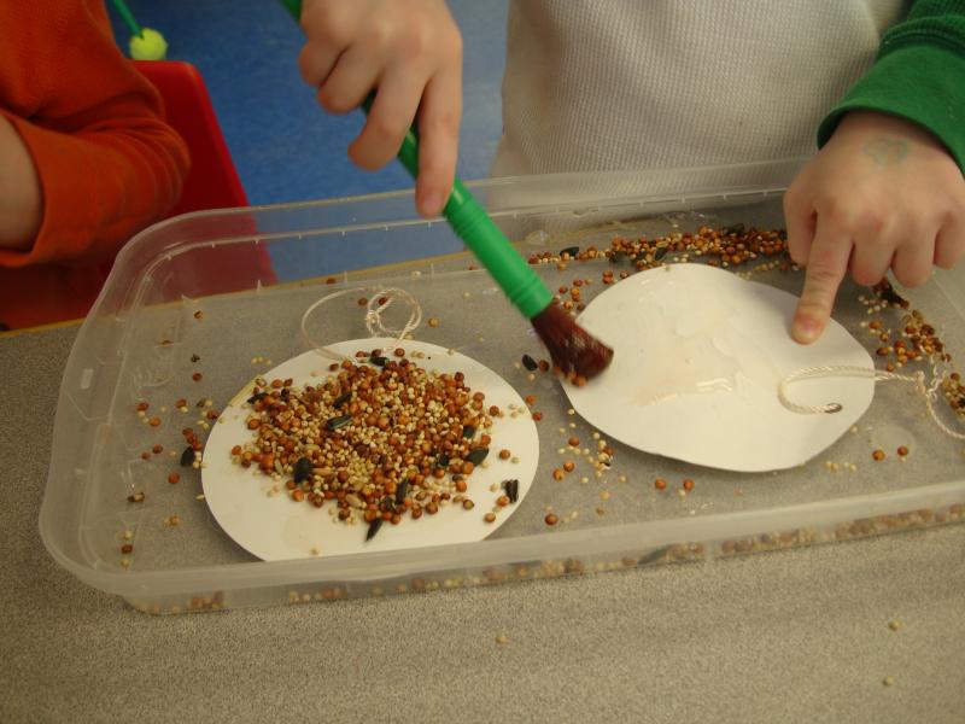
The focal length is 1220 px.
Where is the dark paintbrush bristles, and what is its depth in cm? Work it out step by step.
Pixel: (571, 345)
Edges: (539, 313), (598, 373)
Apparent size = sqrt((598 - 539)^2 + (373 - 313)^2) = 84 px
Actual size ≈ 2.8 cm
Distance from the camera = focal length * actual size / apparent size = 1220 * 2.8 / 84 = 40.7 cm
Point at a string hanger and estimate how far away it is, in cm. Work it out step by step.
Pixel: (369, 319)
Edges: (302, 332), (421, 305)
Apparent size = sqrt((421 - 302)^2 + (332 - 305)^2) = 122 px
Actual size ≈ 4.5 cm
Distance from the camera = focal length * actual size / apparent size = 1220 * 4.5 / 122 = 45.0 cm
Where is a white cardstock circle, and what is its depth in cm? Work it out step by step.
Pixel: (317, 524)
Edges: (206, 497), (537, 439)
Apparent size = sqrt((537 - 206)^2 + (497 - 439)^2) = 336 px
Actual size ≈ 10.6 cm
Distance from the camera = focal length * actual size / apparent size = 1220 * 10.6 / 336 = 38.5 cm
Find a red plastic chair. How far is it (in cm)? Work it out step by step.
Pixel: (208, 181)
Edges: (174, 60), (239, 290)
Apparent size = sqrt((239 - 174)^2 + (290 - 60)^2) = 239 px
Actual size ≈ 10.1 cm
Distance from the camera = focal length * actual size / apparent size = 1220 * 10.1 / 239 = 51.6 cm
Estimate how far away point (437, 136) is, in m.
0.35
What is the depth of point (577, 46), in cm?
46.1
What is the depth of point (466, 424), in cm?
40.7
